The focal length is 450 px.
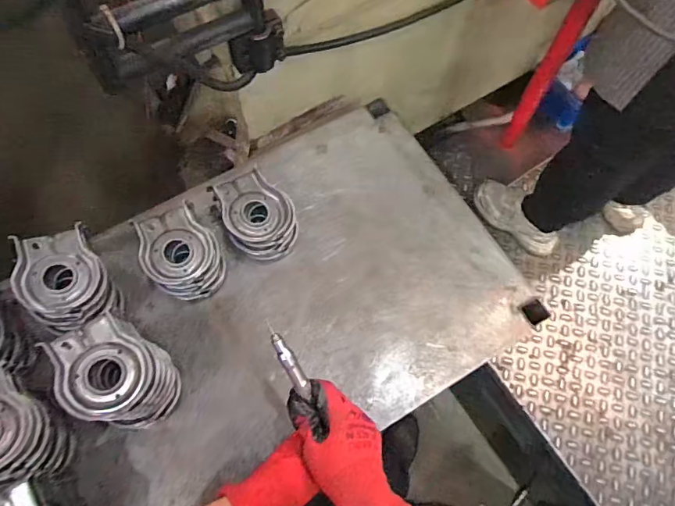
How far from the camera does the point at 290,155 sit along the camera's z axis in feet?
2.755

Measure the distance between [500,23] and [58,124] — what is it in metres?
0.928

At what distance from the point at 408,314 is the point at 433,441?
0.801m

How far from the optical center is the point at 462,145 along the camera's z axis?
1376 millimetres

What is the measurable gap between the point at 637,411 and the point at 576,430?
16.0 cm

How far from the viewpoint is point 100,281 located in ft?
2.175

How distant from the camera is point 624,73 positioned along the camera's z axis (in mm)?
714

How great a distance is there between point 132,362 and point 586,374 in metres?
1.049

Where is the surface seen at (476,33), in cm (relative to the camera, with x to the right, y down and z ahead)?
(31.5, -50.0, 103.2)

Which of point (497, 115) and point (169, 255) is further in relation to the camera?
point (497, 115)

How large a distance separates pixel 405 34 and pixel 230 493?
0.896 metres

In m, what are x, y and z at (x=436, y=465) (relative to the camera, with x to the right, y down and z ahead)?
(0.291, 0.627, 1.339)

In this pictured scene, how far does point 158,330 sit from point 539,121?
114.6 centimetres

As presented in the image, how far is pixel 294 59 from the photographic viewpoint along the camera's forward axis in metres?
0.847

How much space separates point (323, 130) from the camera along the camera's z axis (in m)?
0.869

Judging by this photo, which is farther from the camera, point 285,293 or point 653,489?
point 653,489

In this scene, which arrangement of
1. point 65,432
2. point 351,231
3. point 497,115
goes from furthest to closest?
1. point 497,115
2. point 351,231
3. point 65,432

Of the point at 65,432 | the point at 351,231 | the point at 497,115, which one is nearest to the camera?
the point at 65,432

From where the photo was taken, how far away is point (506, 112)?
1.304m

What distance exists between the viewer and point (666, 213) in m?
1.294

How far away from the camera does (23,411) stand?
56.2 cm

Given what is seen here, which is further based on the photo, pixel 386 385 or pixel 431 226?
pixel 431 226

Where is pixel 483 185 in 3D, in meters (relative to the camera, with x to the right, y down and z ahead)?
(0.401, -0.185, 1.244)
